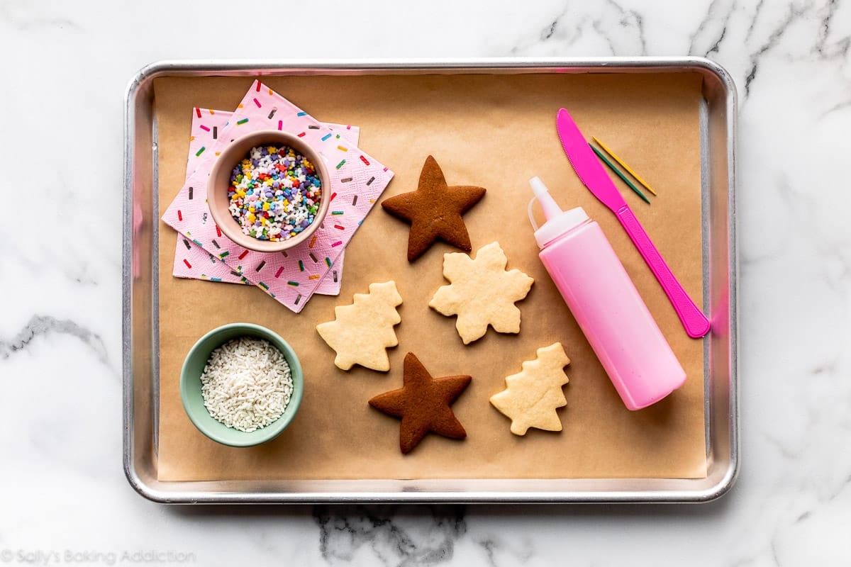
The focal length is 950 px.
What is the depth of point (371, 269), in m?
0.719
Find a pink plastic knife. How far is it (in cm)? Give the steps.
Pixel: (627, 222)
Opposite edges: (556, 116), (703, 334)
Apparent span = sqrt((703 - 556)^2 + (334 - 116)^2) = 263 px
Physical span ≈ 19.7 cm
Distance from the camera = focal length * physical span / apparent span = 950 * 19.7 / 263 = 71.2 cm
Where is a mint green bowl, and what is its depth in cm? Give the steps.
Pixel: (198, 400)
Opposite edges: (213, 329), (258, 444)
Apparent span = sqrt((258 - 213)^2 + (444 - 329)^2) = 123 px
Physical span ≈ 8.9 cm
Distance from the camera = focal length * physical span / apparent span = 950 * 8.9 / 123 = 68.7 cm
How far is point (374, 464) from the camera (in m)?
0.719
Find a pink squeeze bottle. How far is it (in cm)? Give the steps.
Pixel: (605, 302)
Opposite edges: (531, 178), (660, 397)
Apparent span = sqrt((660 - 531)^2 + (397 - 178)^2) = 254 px
Physical span ≈ 18.3 cm
Distance from the camera = focal length * physical span / apparent span = 950 * 18.3 / 254 = 68.4 cm
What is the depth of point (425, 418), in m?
0.709
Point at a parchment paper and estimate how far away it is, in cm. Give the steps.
Pixel: (499, 163)
Opposite edges: (163, 363), (699, 210)
Apparent span = sqrt((699 - 163)^2 + (363 - 210)^2) = 557 px
Physical span ≈ 42.0 cm
Distance from the camera = focal length * physical span / apparent span = 950 * 42.0 / 557 = 71.6 cm
